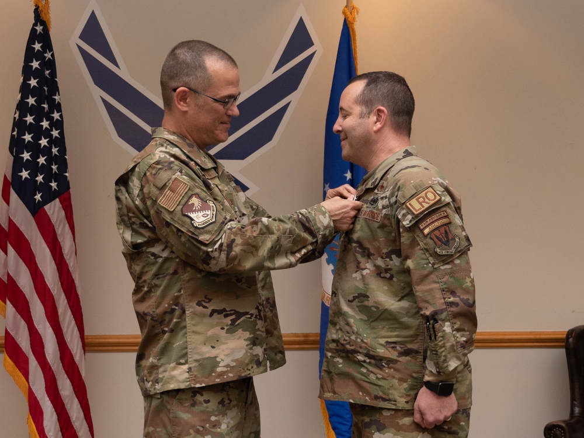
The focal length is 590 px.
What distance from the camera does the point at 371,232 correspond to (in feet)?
5.74

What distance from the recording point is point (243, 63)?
10.3 ft

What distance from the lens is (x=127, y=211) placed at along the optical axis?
1.82m

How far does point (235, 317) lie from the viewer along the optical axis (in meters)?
1.83

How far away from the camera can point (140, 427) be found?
3219 mm

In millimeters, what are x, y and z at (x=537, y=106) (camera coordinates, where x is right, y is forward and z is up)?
(1302, 3143, 596)

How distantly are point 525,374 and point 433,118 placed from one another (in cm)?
147

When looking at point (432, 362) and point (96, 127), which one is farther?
point (96, 127)

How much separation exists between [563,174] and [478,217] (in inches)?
19.7

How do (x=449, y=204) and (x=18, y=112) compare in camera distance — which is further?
(x=18, y=112)

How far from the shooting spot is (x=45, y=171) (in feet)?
9.37

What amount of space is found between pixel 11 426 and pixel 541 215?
307 cm

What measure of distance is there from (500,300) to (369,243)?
1732mm

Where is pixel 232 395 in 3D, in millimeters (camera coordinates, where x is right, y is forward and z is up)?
(-185, 1830, -544)

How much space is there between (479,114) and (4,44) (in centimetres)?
254

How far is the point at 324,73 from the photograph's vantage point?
315cm

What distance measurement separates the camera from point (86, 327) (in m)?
3.19

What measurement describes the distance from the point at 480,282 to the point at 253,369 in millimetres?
1784

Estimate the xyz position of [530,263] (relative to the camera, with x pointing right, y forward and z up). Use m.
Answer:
(1.28, 3.18, -0.24)

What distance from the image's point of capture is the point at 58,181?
291 centimetres

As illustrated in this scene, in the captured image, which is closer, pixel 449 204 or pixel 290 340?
pixel 449 204
